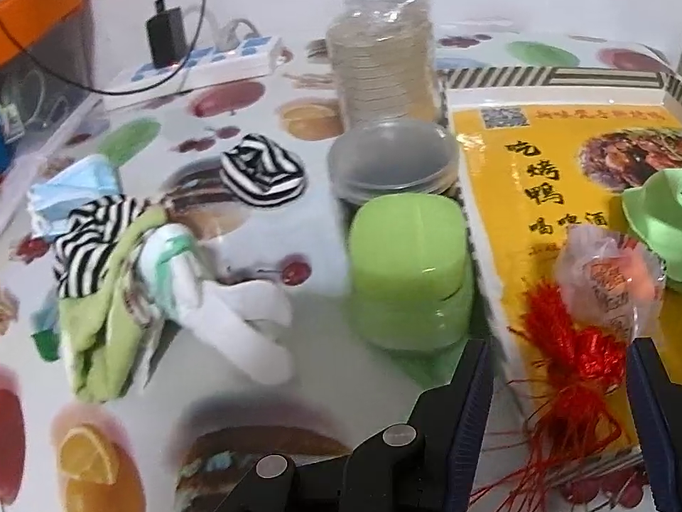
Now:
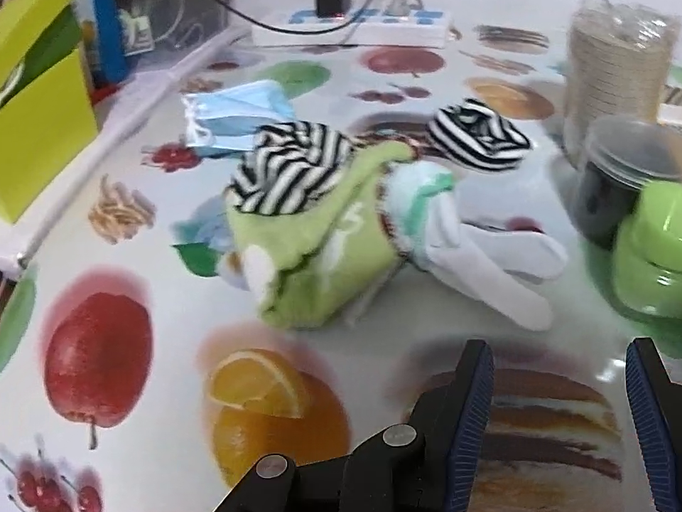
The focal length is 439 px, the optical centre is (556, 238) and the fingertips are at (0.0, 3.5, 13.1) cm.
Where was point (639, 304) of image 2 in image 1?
[383, 341]
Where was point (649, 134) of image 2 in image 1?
[400, 137]
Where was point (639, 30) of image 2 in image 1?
[374, 20]
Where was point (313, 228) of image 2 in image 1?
[96, 308]
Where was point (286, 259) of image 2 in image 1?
[79, 342]
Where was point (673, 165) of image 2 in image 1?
[412, 170]
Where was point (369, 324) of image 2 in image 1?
[152, 391]
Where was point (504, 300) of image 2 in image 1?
[242, 355]
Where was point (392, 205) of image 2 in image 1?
[142, 275]
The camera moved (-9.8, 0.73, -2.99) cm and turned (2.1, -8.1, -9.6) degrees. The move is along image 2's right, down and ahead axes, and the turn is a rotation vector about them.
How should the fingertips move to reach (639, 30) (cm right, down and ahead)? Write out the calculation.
Same point in image 1: (374, 20)
Lens distortion: too large to triangulate
Depth by eye ≈ 24.2 cm
Right of the camera ≈ 5.1 cm
Down from the camera ≈ -12.6 cm
Offset = (right, down, depth) - fingertips = (5.1, -12.6, 24.2) - (0.0, 3.5, 13.1) = (5.1, -16.1, 11.1) cm
Would the fingertips close on that exact spot? no
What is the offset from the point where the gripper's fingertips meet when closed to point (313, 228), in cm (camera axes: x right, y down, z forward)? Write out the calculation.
Same point in image 1: (96, 308)
Lens distortion: too large to triangulate
Depth by eye ≈ 18.2 cm
Right of the camera ≈ -11.3 cm
Down from the camera ≈ -0.5 cm
Offset = (right, down, depth) - fingertips = (-11.3, -0.5, 18.2) - (0.0, 3.5, 13.1) = (-11.3, -4.0, 5.1) cm
Would the fingertips close on that exact spot? no
